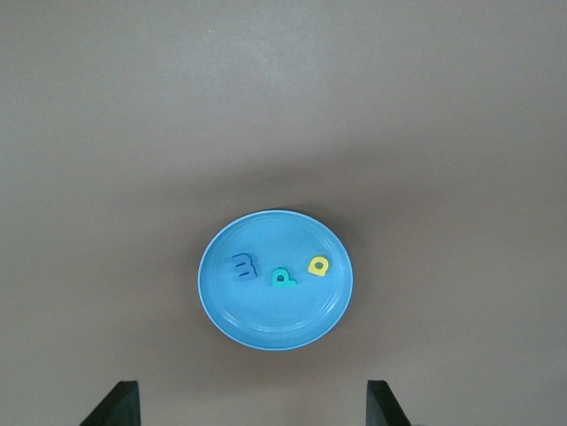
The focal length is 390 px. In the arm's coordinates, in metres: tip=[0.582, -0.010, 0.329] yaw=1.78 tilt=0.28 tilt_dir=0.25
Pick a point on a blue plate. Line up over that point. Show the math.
Blue plate: at (274, 271)
Where the gripper would land: (266, 194)
Error right in the picture ≈ 0.007 m
Error up in the picture ≈ -0.099 m
Picture right, in the arm's axes = (cos(yaw), sin(yaw)) = (cos(1.78), sin(1.78)) = (-0.208, 0.978)
Picture up, in the arm's axes = (-sin(yaw), cos(yaw)) = (-0.978, -0.208)
Move = error right * picture right + error up * picture up = 0.007 * (-0.208, 0.978) + (-0.099) * (-0.978, -0.208) = (0.095, 0.027) m
Target = tip + move = (0.582, -0.010) + (0.095, 0.027) = (0.677, 0.017) m
Length of the move = sqrt(0.095^2 + 0.027^2) = 0.099 m
Already lined up (within 0.02 m)? 0.099 >= 0.02, so no
